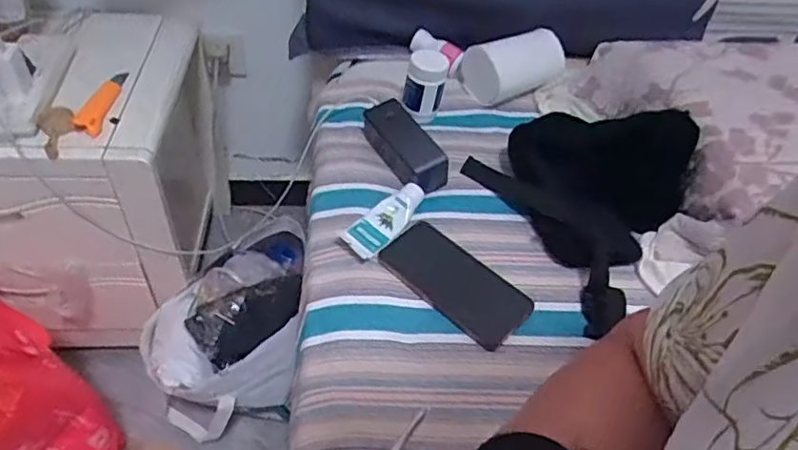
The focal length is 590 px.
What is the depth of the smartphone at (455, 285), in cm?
64.1
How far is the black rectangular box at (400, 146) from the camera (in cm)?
76.6
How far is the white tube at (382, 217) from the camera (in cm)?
69.4
